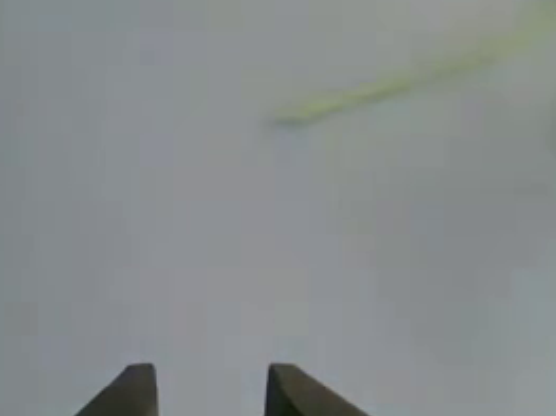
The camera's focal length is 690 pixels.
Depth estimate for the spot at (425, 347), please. 33.0 cm, roughly.
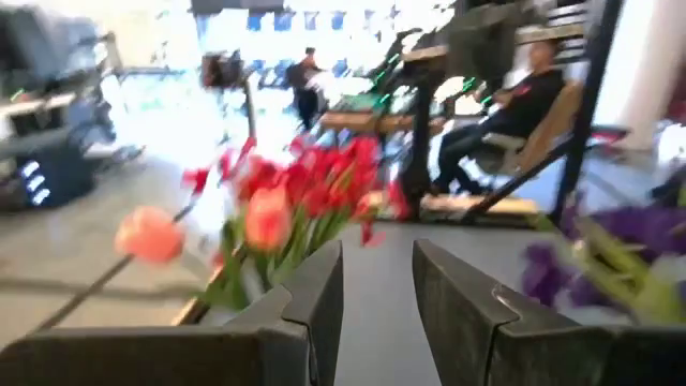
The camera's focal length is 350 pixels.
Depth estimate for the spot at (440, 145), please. 266.7 cm, roughly.
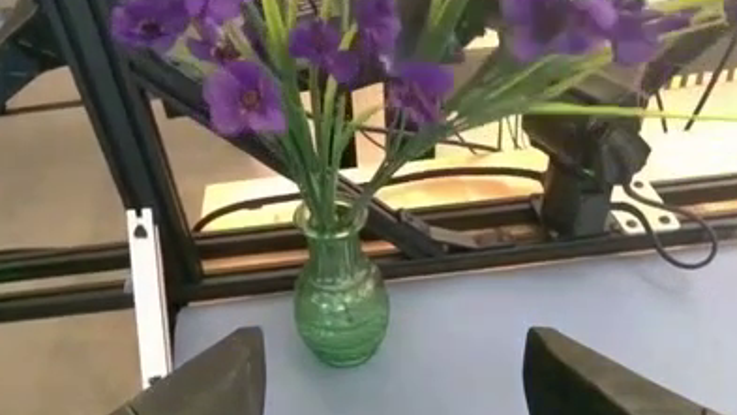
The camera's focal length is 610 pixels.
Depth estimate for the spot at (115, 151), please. 43.4 cm, roughly.
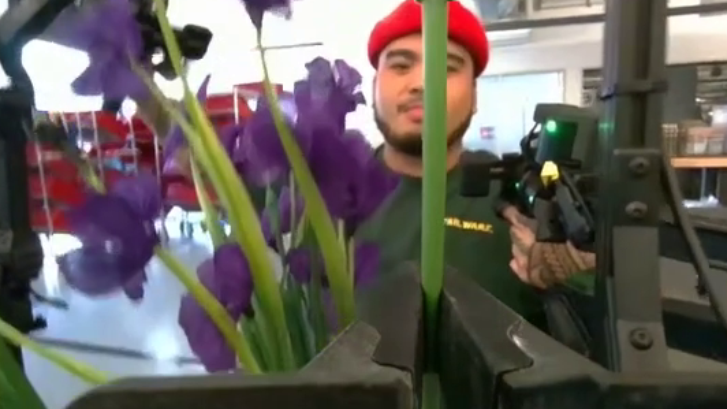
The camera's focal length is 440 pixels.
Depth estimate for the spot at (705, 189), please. 268.9 cm, roughly.
